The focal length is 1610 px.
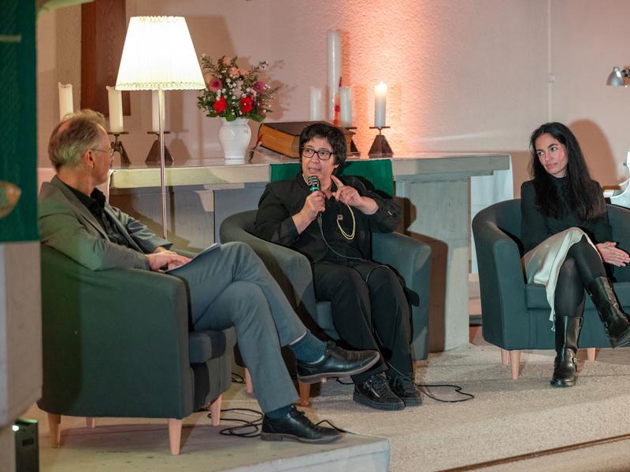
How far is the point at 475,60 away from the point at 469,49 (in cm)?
10

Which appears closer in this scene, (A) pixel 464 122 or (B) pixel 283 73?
(B) pixel 283 73

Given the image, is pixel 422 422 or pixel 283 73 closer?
pixel 422 422

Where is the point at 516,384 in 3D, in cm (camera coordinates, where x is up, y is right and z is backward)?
(-60, 82, -655)

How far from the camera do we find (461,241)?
763cm

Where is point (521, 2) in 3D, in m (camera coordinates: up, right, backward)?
(1.73, 1.53, -11.92)

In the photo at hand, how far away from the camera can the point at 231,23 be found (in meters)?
9.33

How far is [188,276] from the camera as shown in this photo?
207 inches

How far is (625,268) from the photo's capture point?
268 inches

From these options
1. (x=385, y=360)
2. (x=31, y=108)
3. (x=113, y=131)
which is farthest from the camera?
(x=113, y=131)

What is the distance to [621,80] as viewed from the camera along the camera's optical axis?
10.1 metres

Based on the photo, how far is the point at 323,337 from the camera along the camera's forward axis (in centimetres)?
609

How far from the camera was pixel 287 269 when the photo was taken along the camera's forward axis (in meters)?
5.96

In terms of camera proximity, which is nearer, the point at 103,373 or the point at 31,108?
the point at 31,108

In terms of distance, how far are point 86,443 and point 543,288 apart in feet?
7.27

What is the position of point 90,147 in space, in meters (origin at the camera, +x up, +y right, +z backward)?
(0.28, -0.71, -5.14)

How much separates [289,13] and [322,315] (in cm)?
407

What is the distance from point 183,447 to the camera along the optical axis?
16.7ft

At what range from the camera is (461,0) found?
449 inches

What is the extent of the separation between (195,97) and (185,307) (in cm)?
436

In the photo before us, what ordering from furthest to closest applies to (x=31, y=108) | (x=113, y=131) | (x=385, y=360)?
(x=113, y=131) > (x=385, y=360) > (x=31, y=108)

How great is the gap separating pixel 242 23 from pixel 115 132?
7.76 ft

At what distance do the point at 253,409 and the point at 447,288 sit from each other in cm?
191
